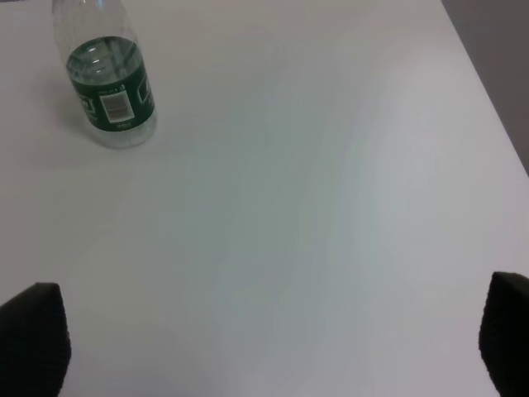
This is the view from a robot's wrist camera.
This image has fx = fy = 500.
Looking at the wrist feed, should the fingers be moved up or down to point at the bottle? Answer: up
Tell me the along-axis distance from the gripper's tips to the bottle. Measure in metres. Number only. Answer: 0.293
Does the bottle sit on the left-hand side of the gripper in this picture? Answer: yep
